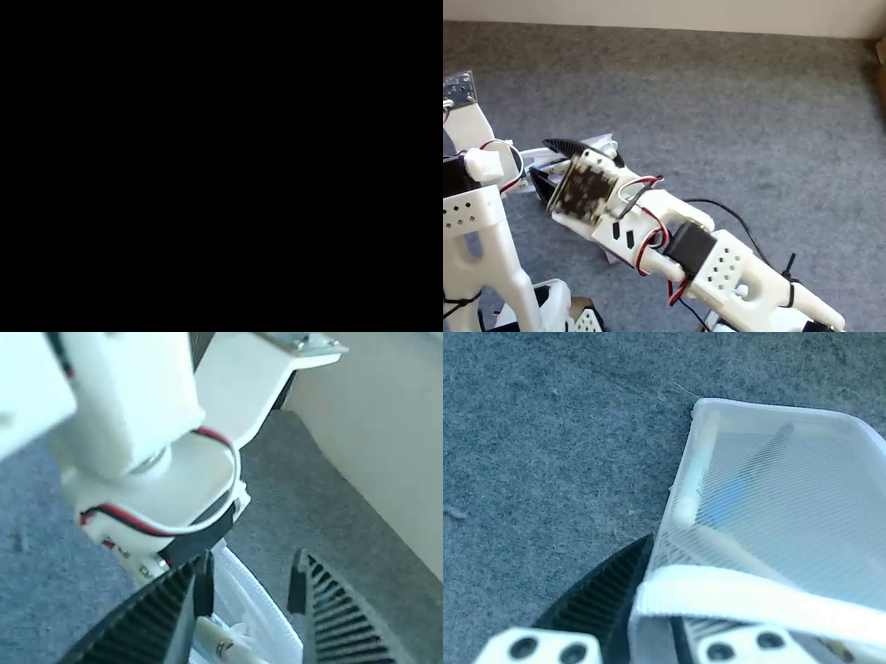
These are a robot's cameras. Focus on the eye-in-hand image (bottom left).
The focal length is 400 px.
Does the camera see the point at (x=117, y=448) at a greater distance than the point at (x=181, y=518)?
no
distance from camera to the point at (x=166, y=541) (m)?
0.127 m
Could you figure out which of the point at (x=128, y=579) and the point at (x=360, y=340) is farther away?
the point at (x=360, y=340)
what's the real distance the point at (x=46, y=626) to the point at (x=360, y=340)
Use m.
0.548 m
Find which of the point at (x=105, y=649) and the point at (x=46, y=626) lies farther from the camera.
the point at (x=46, y=626)
